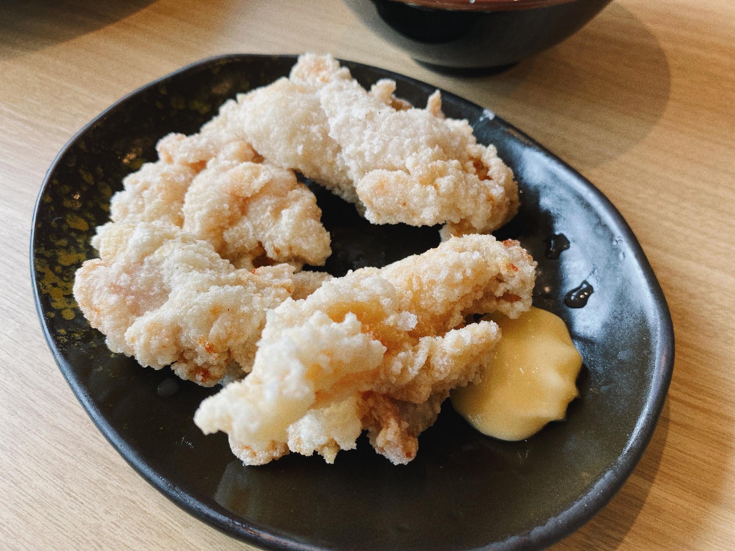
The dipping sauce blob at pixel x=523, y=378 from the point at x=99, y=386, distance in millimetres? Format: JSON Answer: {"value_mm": 125}
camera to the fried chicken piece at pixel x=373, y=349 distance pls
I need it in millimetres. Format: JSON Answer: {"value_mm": 194}
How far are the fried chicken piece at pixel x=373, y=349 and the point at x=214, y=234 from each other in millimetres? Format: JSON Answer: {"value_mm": 84}
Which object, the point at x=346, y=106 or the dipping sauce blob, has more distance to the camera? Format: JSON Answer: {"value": "point at x=346, y=106"}
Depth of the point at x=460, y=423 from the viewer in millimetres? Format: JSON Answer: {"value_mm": 224}
